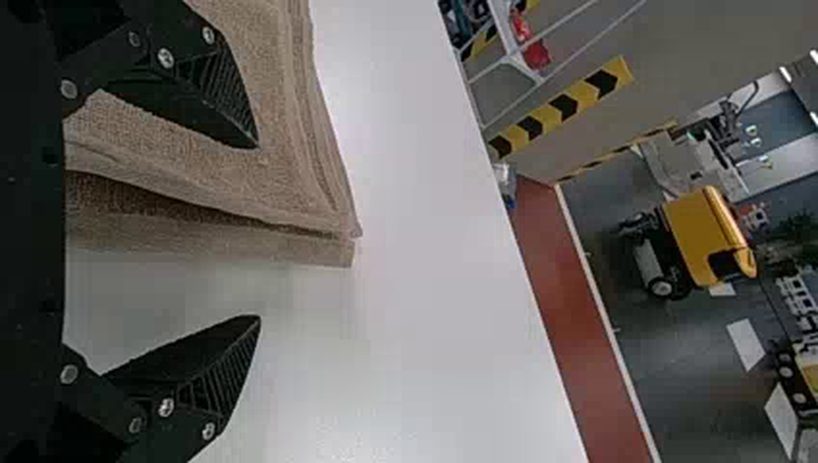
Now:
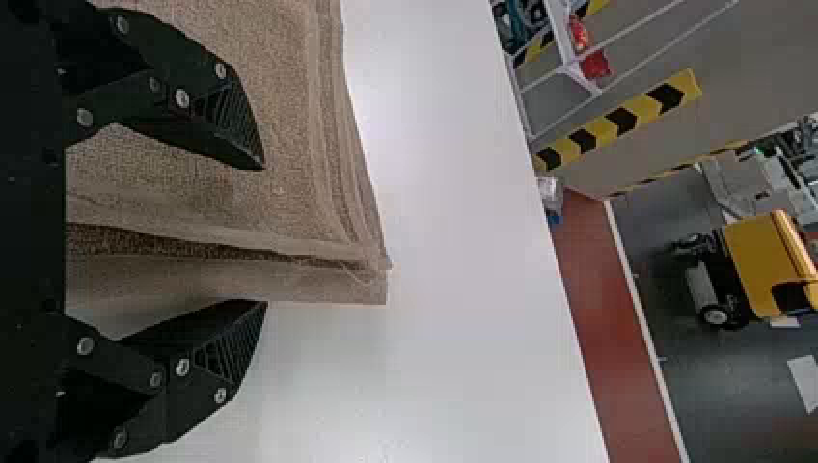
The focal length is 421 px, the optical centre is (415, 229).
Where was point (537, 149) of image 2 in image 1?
[489, 138]
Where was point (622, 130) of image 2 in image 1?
[565, 115]
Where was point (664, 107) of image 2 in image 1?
[601, 91]
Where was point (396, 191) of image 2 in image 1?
[359, 137]
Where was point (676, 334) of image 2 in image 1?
[627, 307]
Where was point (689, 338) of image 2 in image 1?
[640, 310]
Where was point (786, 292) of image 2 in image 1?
[720, 260]
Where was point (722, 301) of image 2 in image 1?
[667, 274]
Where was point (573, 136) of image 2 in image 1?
[521, 123]
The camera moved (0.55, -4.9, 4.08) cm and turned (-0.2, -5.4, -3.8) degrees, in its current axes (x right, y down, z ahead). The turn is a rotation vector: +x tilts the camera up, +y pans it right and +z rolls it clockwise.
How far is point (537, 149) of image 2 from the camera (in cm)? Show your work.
In image 1: (489, 138)
Lens distortion: small
Corrected for the turn = (489, 138) rotated by (0.2, 5.4, 3.8) degrees = (537, 141)
Parallax in y = 141 - 149 = -8 px, too small to triangulate
Depth ≈ 216.5 cm
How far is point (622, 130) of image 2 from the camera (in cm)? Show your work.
In image 1: (565, 115)
Lens distortion: small
Corrected for the turn = (565, 115) rotated by (0.2, 5.4, 3.8) degrees = (619, 121)
Parallax in y = 121 - 130 = -9 px, too small to triangulate
Depth ≈ 188.8 cm
